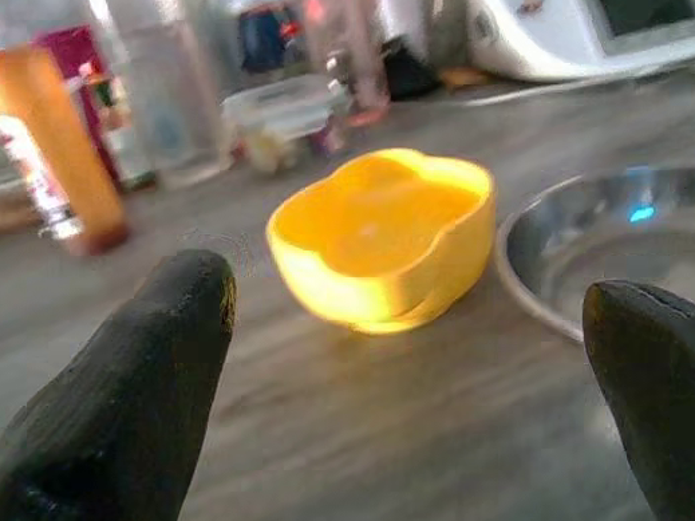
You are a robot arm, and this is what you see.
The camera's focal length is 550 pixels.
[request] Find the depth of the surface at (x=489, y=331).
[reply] approximately 23.9cm
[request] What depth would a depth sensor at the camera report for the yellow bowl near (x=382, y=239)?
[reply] approximately 28.5cm
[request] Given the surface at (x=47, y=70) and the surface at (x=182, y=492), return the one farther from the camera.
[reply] the surface at (x=47, y=70)
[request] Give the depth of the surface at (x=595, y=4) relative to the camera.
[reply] approximately 51.7cm
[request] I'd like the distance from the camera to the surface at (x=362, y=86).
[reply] approximately 60.9cm
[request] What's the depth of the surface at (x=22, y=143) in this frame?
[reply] approximately 39.2cm
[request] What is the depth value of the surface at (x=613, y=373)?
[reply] approximately 9.1cm
